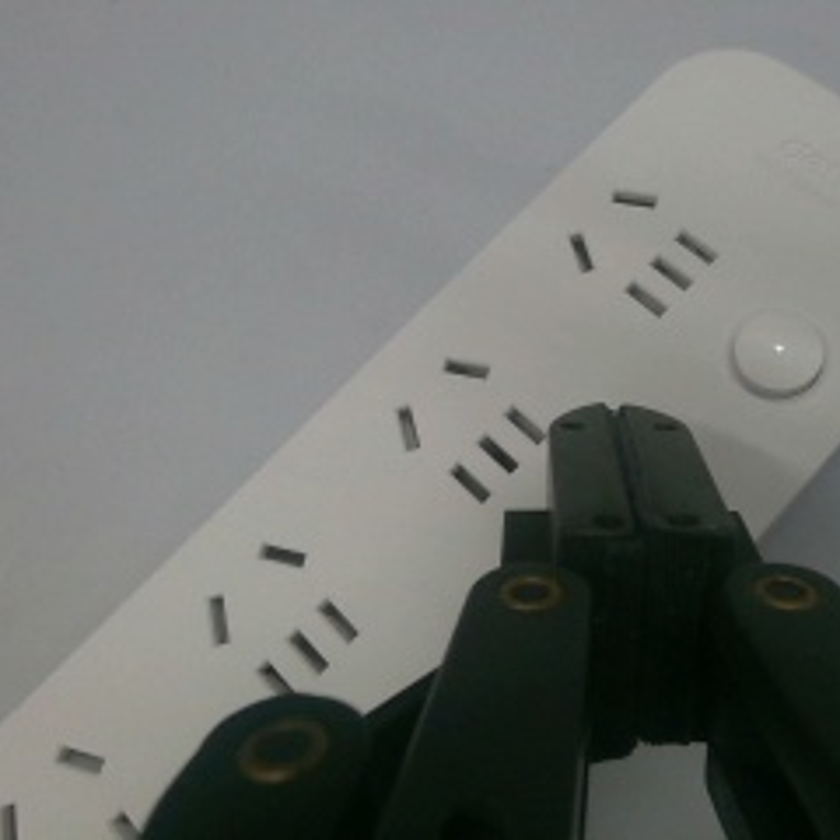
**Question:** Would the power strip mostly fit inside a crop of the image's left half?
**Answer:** No.

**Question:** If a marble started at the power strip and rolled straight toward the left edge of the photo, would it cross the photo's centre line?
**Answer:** Yes.

